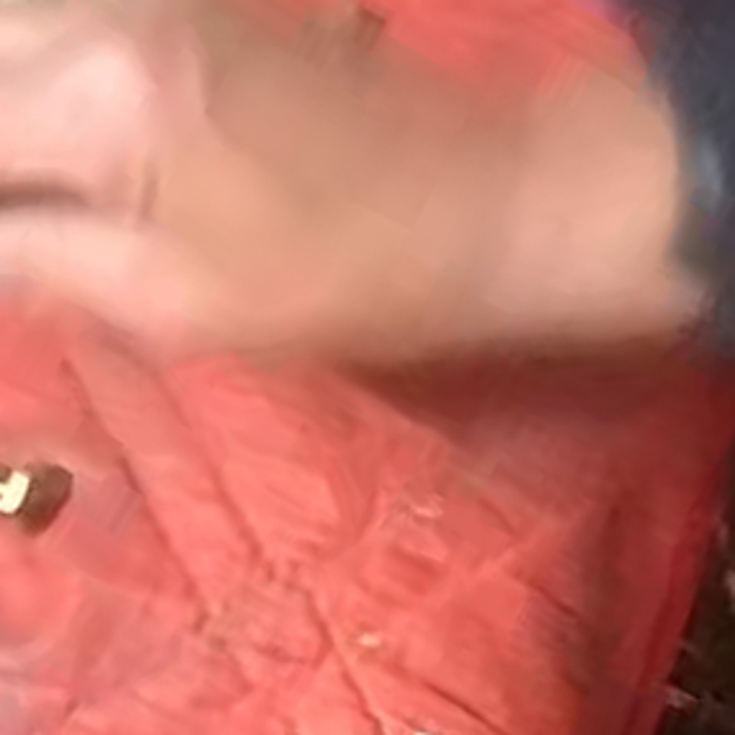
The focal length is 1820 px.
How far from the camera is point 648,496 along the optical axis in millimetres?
413

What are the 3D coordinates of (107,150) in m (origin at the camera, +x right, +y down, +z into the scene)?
(-0.046, -0.038, 0.320)

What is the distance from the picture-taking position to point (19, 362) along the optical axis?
16.07 inches

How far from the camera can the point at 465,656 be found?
1.232ft

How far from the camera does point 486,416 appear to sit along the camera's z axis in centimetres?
39.9

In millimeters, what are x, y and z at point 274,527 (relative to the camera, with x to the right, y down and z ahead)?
(-20, 34, 386)

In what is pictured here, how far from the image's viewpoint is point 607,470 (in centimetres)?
40.4

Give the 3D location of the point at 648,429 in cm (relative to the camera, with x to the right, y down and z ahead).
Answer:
(6.4, 1.4, 41.4)

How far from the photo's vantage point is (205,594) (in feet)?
1.263

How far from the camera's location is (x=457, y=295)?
325 mm

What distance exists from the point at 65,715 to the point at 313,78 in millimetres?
143

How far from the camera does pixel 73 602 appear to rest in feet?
1.271

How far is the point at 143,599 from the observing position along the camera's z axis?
38.7 centimetres
